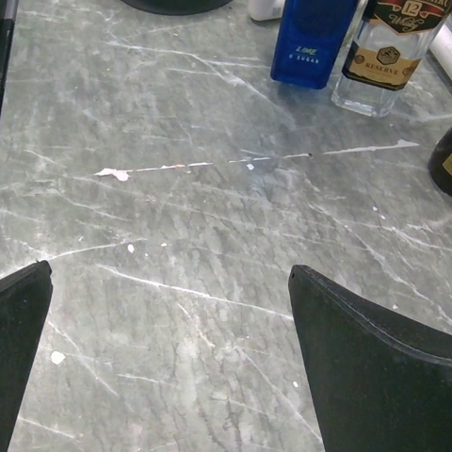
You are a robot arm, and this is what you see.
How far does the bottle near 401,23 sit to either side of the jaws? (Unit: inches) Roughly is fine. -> Right by 7 in.
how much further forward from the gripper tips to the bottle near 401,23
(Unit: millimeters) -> 269 mm.
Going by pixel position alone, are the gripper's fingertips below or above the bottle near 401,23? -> Below.
